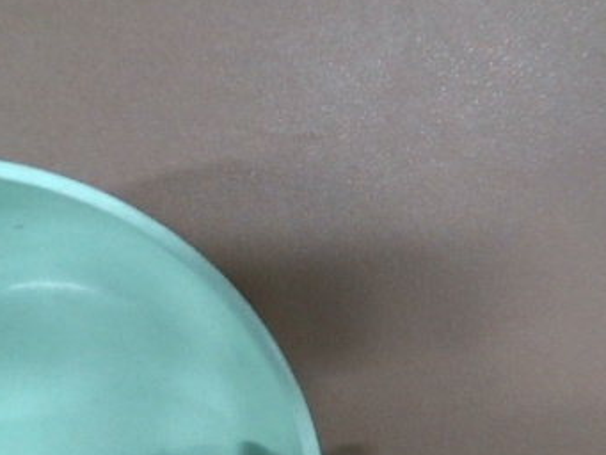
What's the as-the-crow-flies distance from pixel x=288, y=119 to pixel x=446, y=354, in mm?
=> 71 mm
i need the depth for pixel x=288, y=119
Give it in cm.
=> 17.0 cm
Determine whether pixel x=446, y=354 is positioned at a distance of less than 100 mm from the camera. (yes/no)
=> no
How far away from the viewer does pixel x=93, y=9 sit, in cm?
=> 17.0 cm
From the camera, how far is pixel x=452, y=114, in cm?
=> 16.9 cm
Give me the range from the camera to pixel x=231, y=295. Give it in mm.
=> 140 mm
